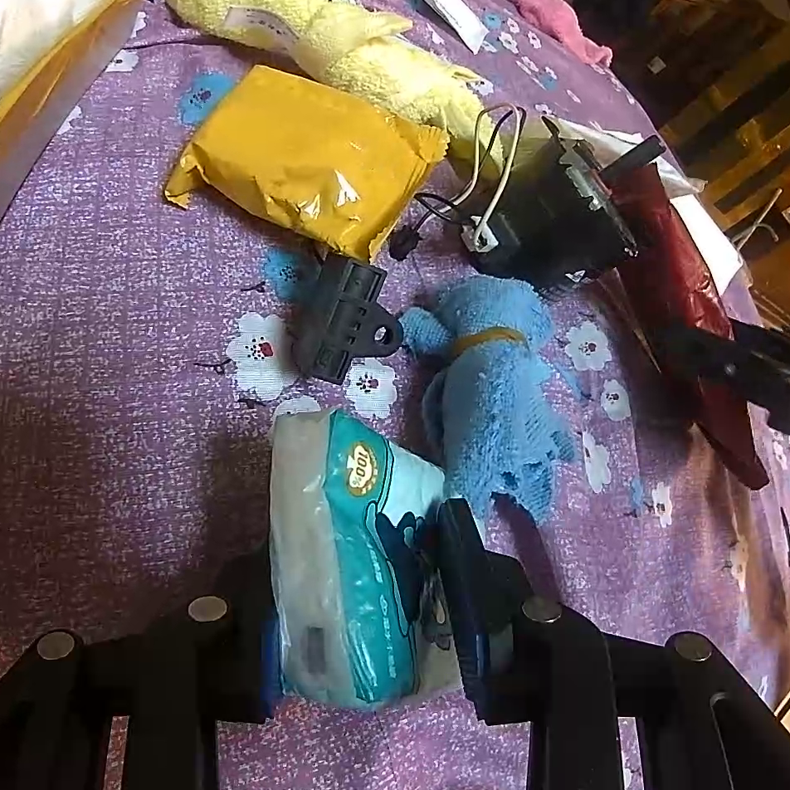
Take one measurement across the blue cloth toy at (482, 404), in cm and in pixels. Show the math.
Physical size ≈ 3.8 cm
Edge pixels: (423, 419), (546, 389)
Size in pixels = √((546 - 423)² + (419 - 389)²) = 127 px
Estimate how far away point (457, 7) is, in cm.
33.7
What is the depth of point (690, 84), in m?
2.374
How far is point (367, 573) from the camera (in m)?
0.085
